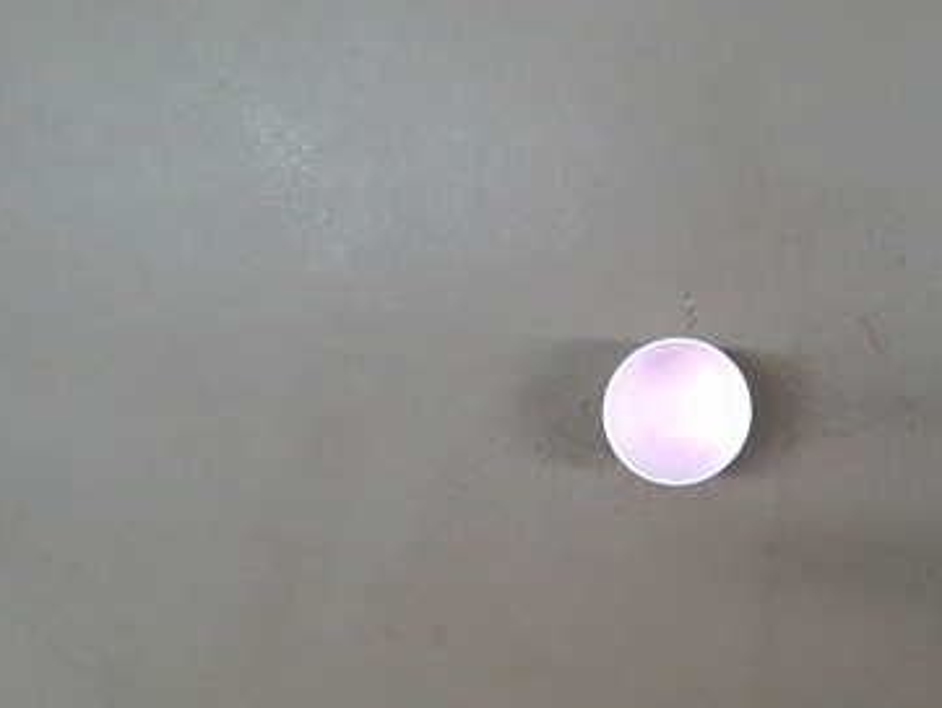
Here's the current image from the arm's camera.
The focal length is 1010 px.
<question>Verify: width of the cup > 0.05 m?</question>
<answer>yes</answer>
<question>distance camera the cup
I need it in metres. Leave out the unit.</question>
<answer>0.582</answer>
